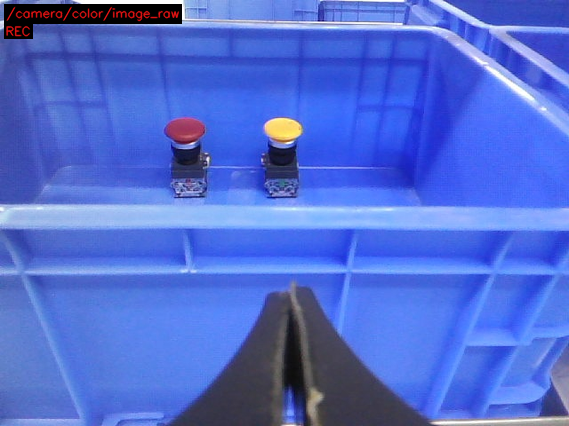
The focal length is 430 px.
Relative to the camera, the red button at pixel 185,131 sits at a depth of 0.393 m.
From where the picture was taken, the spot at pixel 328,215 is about 0.164 m away.
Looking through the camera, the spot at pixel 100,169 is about 0.460 m away.
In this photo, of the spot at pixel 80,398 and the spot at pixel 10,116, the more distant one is the spot at pixel 10,116.
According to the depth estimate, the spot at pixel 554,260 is 0.181 m from the camera.
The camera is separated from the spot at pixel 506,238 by 0.171 m.
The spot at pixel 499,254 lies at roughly 0.177 m from the camera.
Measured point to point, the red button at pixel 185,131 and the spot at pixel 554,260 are 0.306 m apart.
